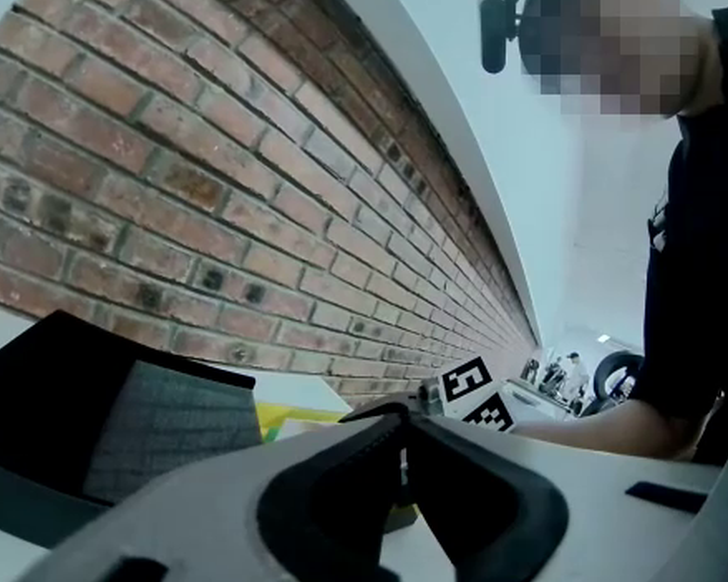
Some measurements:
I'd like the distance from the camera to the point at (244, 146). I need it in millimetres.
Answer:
About 355 mm from the camera.
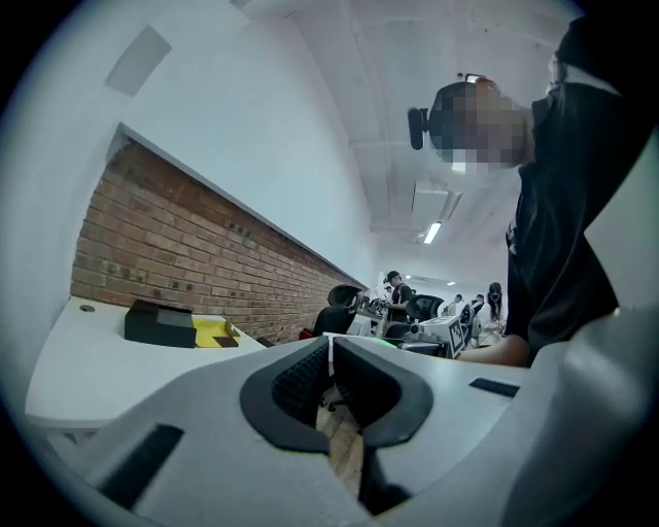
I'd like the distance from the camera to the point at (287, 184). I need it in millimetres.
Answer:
About 1054 mm from the camera.
